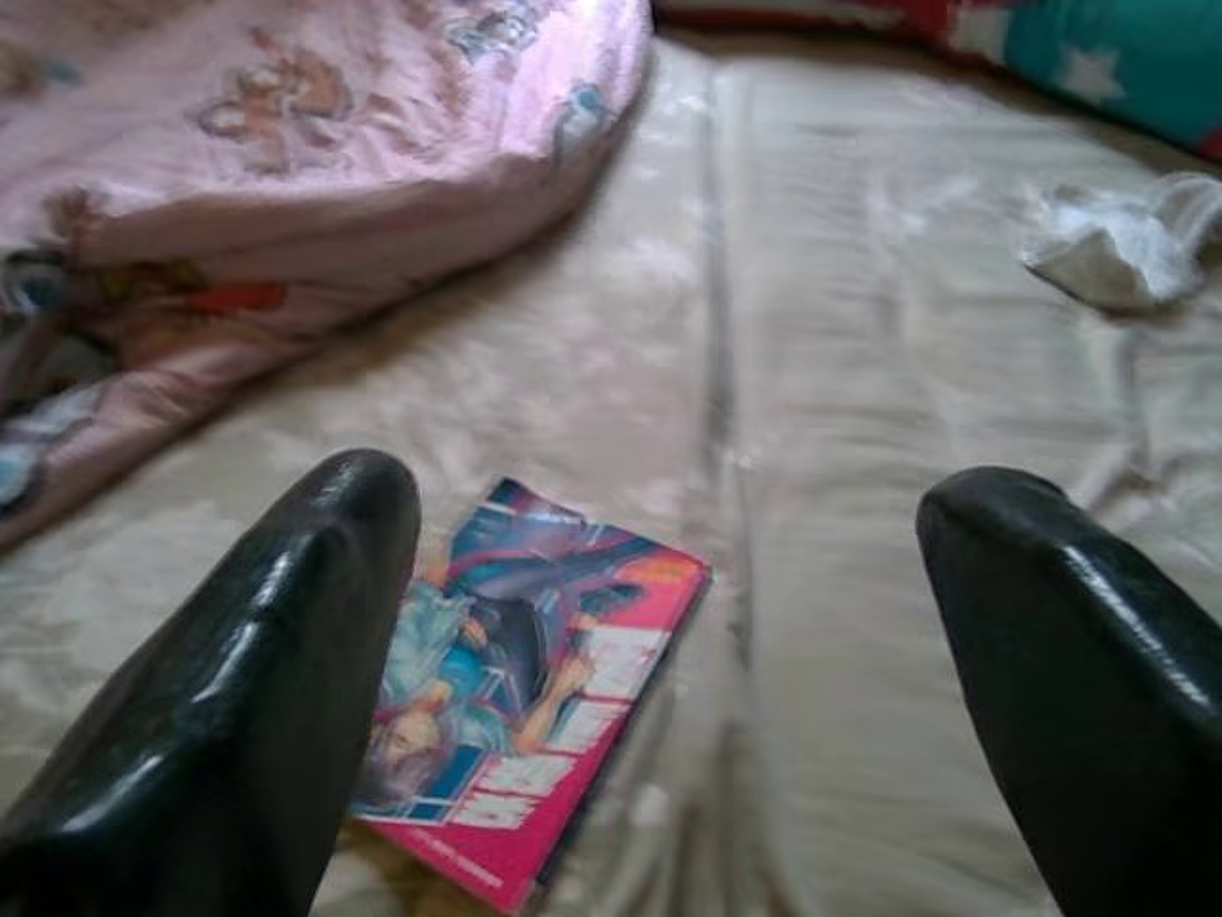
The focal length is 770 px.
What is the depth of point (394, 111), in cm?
68.6
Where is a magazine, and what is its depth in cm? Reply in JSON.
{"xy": [524, 658], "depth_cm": 35.0}
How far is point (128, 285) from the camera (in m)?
0.46
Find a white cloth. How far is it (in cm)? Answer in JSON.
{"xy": [1117, 253], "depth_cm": 51.8}
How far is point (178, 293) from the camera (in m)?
0.46
